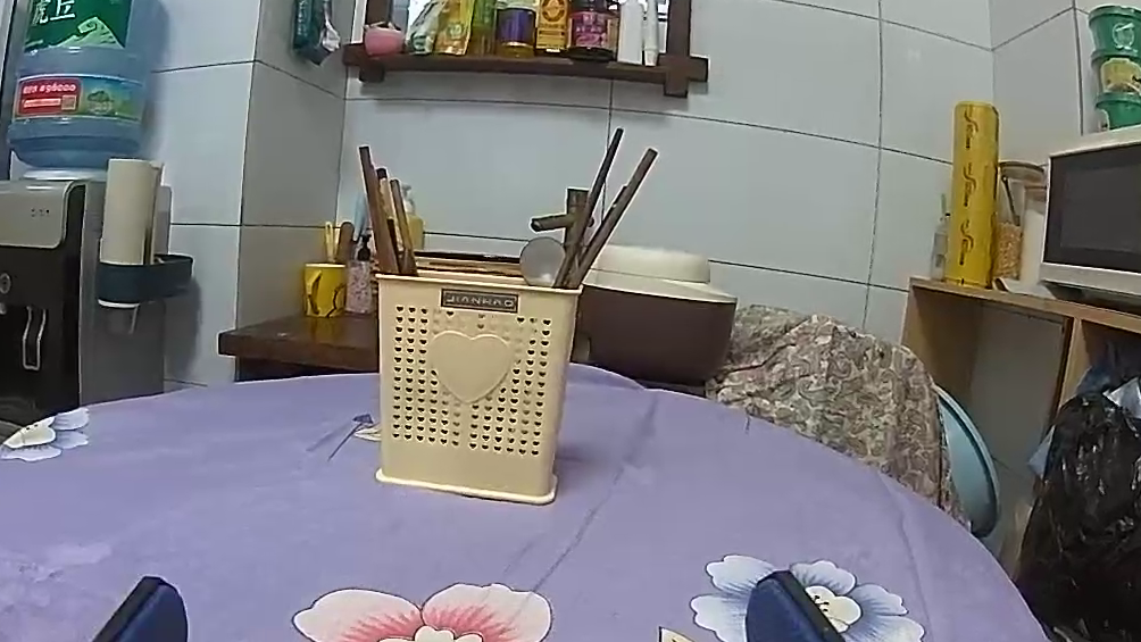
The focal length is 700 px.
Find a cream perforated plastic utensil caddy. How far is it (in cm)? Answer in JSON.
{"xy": [474, 351], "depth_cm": 48.0}
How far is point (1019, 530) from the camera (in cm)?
89.5
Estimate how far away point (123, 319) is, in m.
1.04
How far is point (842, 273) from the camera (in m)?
1.31
